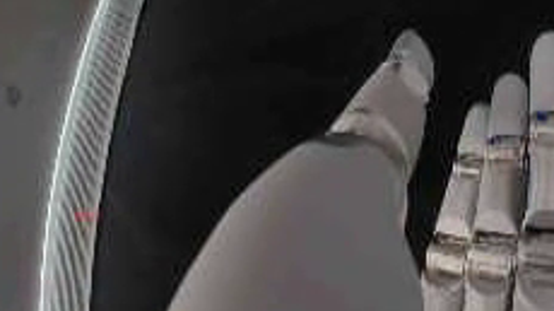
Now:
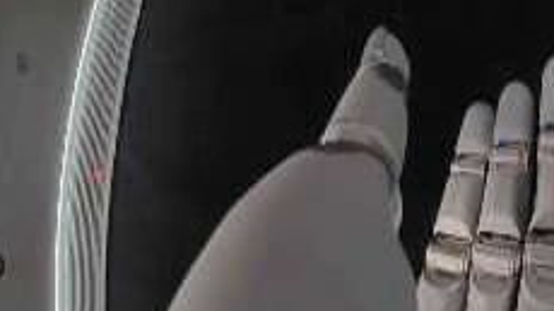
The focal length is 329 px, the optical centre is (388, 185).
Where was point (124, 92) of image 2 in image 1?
[111, 136]
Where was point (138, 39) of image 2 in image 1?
[127, 83]
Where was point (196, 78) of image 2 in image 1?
[183, 126]
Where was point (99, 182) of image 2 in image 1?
[85, 226]
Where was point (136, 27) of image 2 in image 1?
[125, 70]
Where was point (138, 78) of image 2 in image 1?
[127, 121]
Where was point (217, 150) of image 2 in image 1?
[204, 200]
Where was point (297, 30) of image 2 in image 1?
[283, 82]
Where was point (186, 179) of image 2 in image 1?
[173, 227]
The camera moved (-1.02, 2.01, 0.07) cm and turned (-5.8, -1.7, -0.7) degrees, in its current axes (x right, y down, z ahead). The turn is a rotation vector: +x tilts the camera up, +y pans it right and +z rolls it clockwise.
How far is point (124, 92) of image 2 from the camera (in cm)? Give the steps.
Match in image 1: (111, 136)
Lens distortion: too large to triangulate
Estimated depth ~ 116.3 cm
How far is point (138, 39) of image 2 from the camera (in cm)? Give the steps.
Match in image 1: (127, 83)
Lens distortion: too large to triangulate
Estimated depth ~ 115.1 cm
